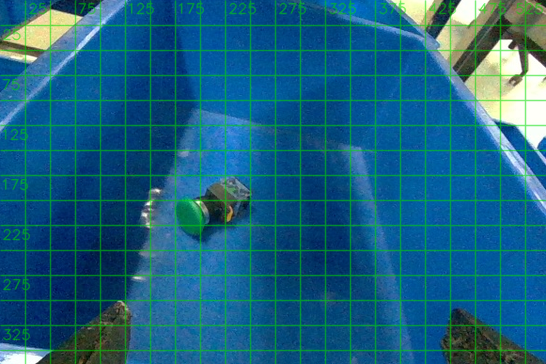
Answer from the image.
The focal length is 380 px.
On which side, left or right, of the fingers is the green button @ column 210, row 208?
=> Left.
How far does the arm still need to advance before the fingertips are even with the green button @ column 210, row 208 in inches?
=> ~10.2 in.
